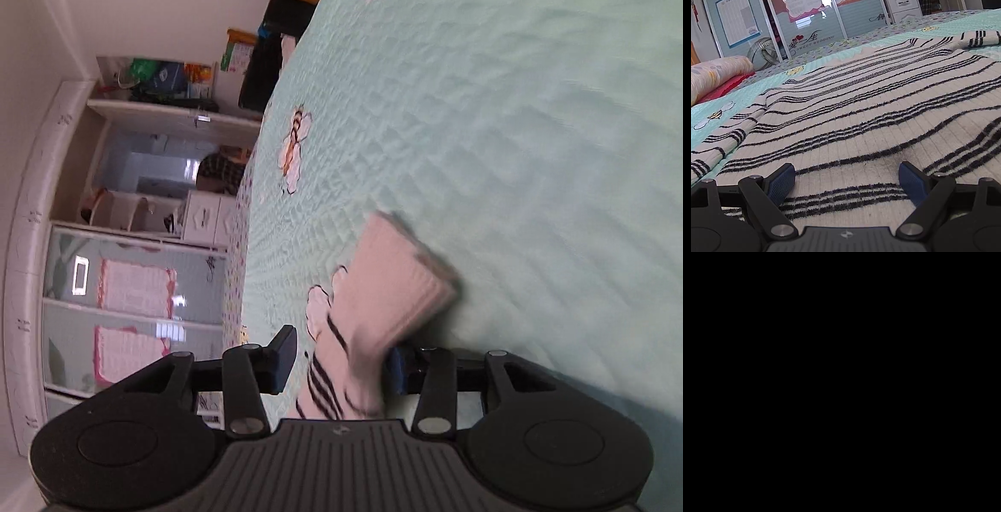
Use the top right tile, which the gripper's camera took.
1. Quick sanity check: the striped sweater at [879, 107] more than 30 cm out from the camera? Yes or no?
No.
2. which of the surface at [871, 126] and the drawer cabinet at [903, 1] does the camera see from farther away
drawer cabinet at [903, 1]
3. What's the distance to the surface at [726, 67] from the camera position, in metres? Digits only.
1.180
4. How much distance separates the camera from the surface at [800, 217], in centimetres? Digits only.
12.0
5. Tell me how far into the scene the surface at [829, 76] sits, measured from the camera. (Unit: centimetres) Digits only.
45.1
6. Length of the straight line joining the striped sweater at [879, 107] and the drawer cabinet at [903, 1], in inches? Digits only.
98.1
